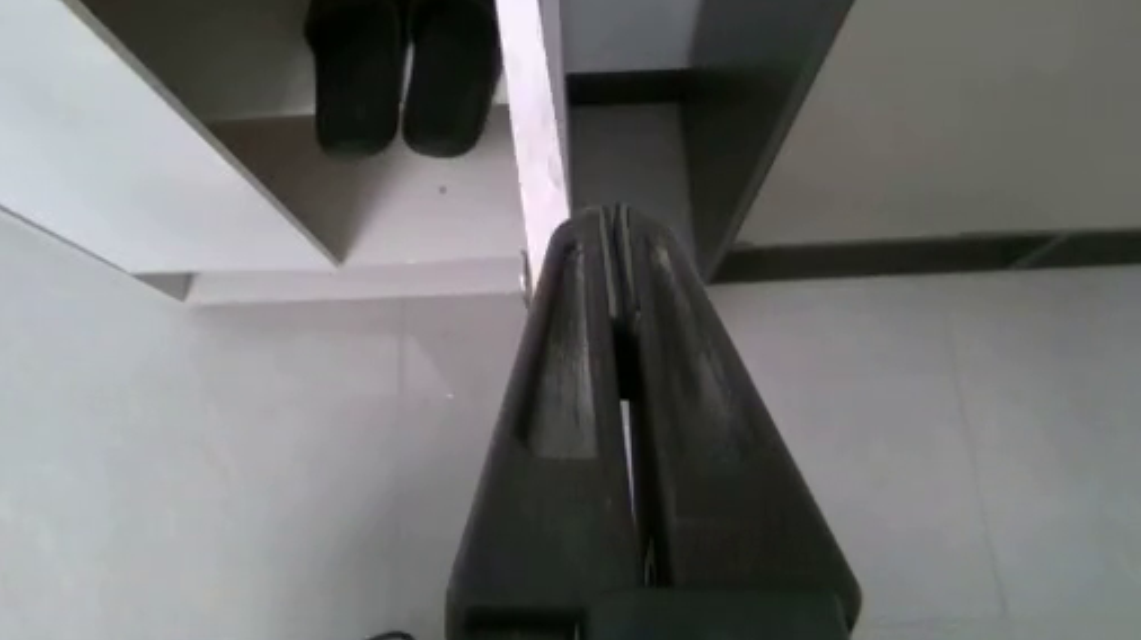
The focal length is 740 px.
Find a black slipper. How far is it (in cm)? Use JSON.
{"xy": [355, 28], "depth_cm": 71.5}
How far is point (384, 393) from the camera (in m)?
1.061
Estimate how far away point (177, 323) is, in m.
1.097
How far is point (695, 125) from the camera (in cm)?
103.0
